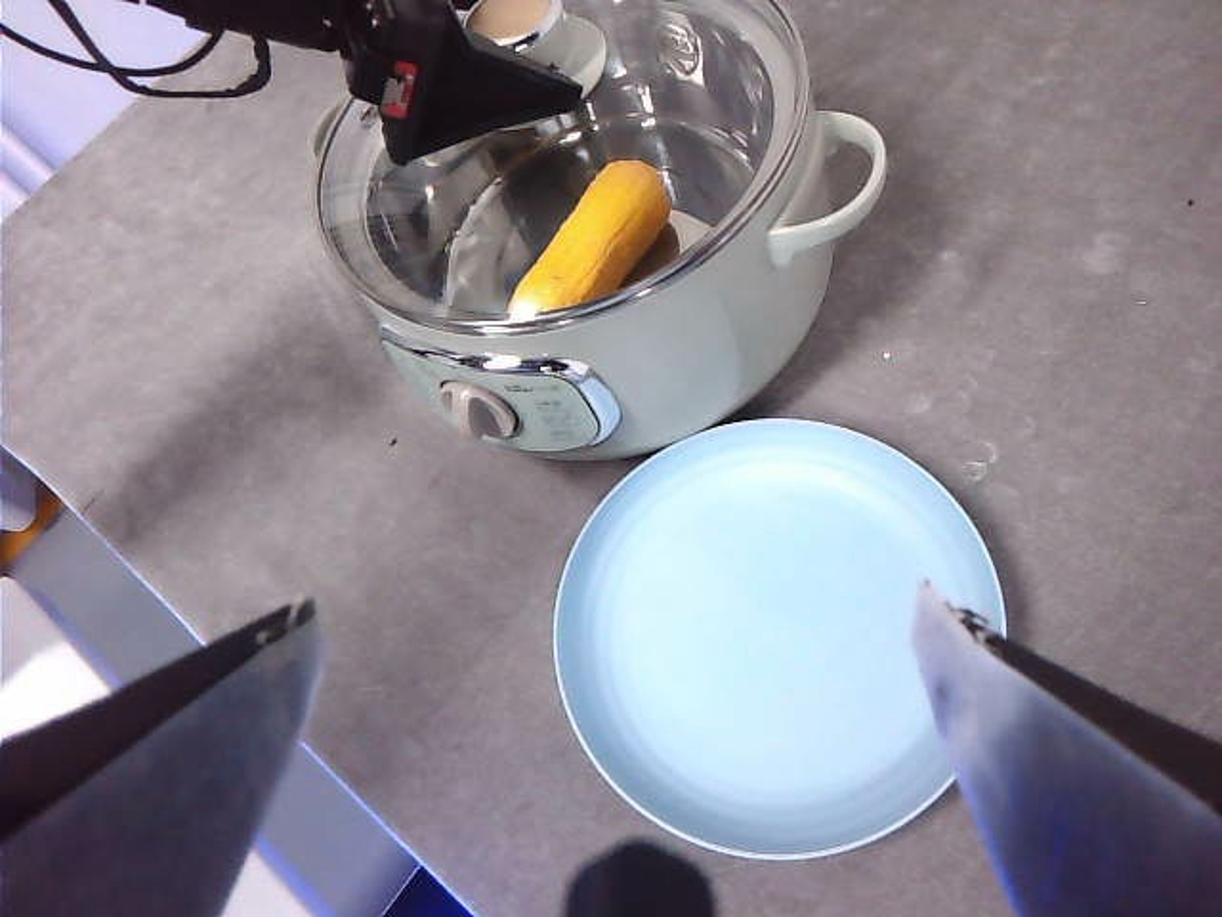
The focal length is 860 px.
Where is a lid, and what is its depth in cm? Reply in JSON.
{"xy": [697, 96], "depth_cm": 47.6}
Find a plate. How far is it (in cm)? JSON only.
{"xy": [760, 682], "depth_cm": 39.0}
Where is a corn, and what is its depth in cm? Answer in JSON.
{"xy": [621, 211], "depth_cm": 44.0}
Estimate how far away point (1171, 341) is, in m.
0.42
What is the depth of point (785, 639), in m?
0.40
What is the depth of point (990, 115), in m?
0.52
